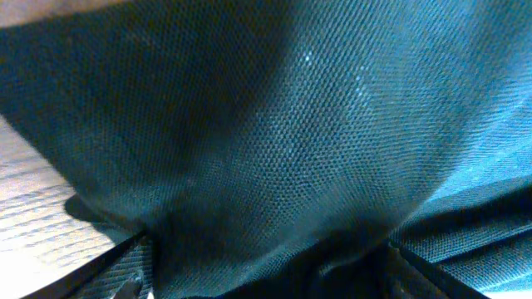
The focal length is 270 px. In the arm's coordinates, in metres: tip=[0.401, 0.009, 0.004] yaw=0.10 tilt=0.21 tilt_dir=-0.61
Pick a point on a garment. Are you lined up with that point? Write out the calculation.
Garment: at (281, 132)
Spot straight below the gripper: (264, 245)
Error right in the image ≈ 0.003 m
Error up in the image ≈ 0.049 m
Image right, in the arm's axes = (cos(yaw), sin(yaw)) = (cos(0.10), sin(0.10)) = (0.995, 0.100)
Image up, in the arm's axes = (-sin(yaw), cos(yaw)) = (-0.100, 0.995)
Move = error right × image right + error up × image up = 0.003 × (0.995, 0.100) + 0.049 × (-0.100, 0.995) = (-0.002, 0.049) m
Goal = tip + move = (0.401, 0.009) + (-0.002, 0.049) = (0.399, 0.058) m
Distance to move = √((-0.002)² + 0.049²) = 0.049 m
Lined up (within 0.02 m)? 0.049 ≥ 0.02, so no
